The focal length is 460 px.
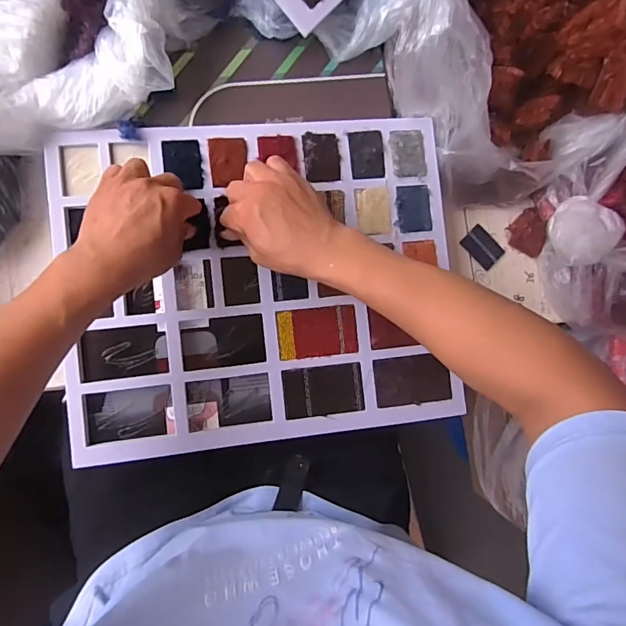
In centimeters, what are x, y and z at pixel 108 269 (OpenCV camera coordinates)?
(-16.4, -3.5, 36.5)

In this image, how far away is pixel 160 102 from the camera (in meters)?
0.50

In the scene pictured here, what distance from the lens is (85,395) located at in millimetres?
476

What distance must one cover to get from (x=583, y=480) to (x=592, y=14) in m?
0.51

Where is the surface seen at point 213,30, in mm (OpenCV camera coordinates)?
(-112, -320, 517)

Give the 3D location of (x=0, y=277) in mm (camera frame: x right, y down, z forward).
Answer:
(-353, -40, 515)

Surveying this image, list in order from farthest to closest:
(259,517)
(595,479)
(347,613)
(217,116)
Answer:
(217,116) → (259,517) → (347,613) → (595,479)

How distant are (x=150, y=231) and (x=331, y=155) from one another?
23.2cm

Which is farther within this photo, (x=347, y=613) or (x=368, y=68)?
(x=368, y=68)

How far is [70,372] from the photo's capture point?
1.542 feet

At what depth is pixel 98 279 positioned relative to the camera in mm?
360

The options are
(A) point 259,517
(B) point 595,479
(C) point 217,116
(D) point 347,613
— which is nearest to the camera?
(B) point 595,479

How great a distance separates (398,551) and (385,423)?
170 mm

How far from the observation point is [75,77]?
457 millimetres

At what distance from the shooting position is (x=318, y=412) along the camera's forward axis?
1.656ft

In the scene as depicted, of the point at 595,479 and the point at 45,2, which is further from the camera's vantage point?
the point at 45,2

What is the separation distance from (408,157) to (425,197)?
5.0 centimetres

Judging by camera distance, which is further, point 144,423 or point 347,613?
point 144,423

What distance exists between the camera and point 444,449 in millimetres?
1166

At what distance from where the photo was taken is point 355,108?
1.851ft

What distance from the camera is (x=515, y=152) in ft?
1.81

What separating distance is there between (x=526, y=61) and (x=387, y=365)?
15.26 inches

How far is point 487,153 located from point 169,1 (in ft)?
1.23
